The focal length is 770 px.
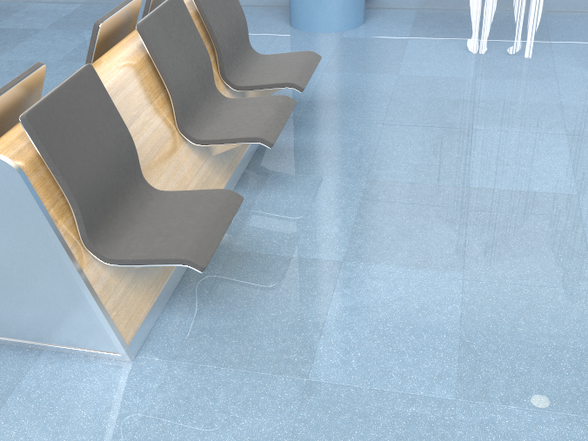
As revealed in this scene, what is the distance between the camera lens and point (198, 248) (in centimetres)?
260

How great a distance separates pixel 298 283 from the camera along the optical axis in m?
3.11

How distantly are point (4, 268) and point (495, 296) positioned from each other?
1.82 metres

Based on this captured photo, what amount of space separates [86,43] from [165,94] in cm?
286

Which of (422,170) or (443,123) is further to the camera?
(443,123)

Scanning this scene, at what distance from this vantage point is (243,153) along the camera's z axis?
4.02 metres

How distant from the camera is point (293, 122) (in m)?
4.50

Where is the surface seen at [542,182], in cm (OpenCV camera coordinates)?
(119, -18, 377)

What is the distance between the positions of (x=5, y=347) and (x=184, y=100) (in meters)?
1.31

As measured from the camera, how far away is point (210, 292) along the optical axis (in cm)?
307

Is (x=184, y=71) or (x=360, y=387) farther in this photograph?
(x=184, y=71)

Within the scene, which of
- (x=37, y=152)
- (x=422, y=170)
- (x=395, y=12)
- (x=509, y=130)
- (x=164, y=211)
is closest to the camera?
(x=37, y=152)

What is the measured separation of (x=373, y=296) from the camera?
3.02 m

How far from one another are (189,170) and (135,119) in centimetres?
41

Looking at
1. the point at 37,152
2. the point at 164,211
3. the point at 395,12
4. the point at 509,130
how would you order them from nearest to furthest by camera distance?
the point at 37,152, the point at 164,211, the point at 509,130, the point at 395,12

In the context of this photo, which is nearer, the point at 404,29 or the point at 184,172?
the point at 184,172

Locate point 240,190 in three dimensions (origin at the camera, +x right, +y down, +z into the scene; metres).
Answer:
(-0.26, -0.15, 3.80)

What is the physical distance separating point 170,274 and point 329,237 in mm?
736

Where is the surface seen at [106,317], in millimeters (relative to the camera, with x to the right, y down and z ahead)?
(-650, 338, 2642)

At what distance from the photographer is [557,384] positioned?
257 cm

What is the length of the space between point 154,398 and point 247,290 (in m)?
0.67

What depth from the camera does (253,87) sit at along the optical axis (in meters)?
3.95

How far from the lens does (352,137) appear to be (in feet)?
14.0
